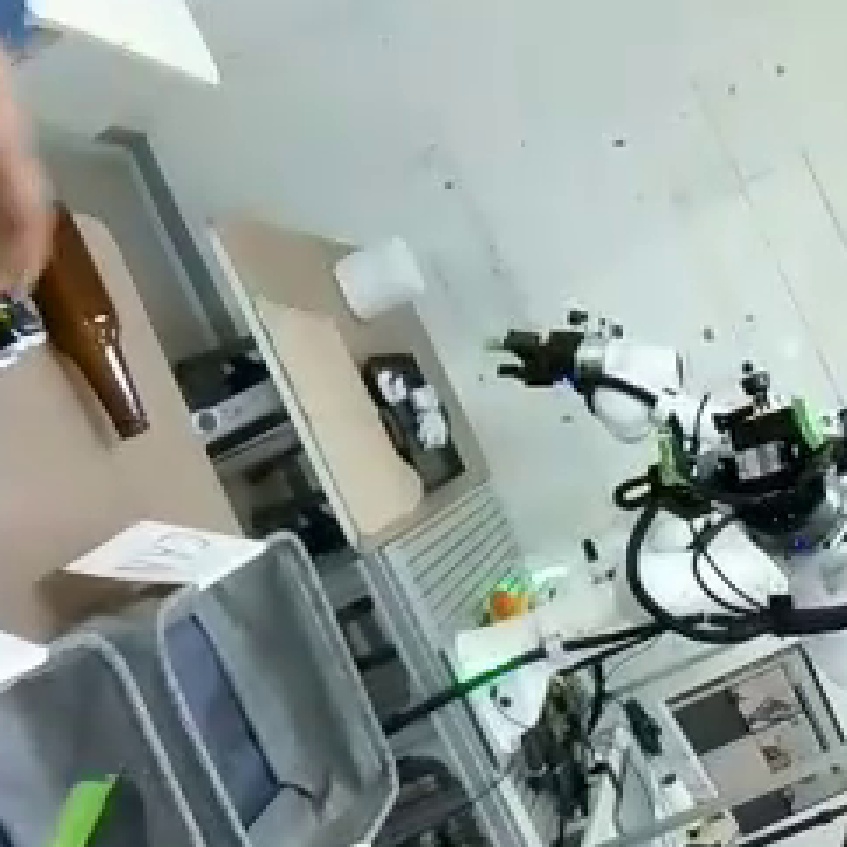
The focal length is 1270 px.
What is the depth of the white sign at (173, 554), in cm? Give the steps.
Actual size ≈ 10.5 cm
Edge pixels: (93, 549), (251, 559)
Size in the image = √((251 − 93)² + (559 − 549)²) = 158 px
Distance from the camera = focal length × actual size ÷ size in the image = 1270 × 10.5 ÷ 158 = 84.4 cm
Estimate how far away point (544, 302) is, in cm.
335.8
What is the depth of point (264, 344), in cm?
194.8
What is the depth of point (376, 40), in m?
3.320
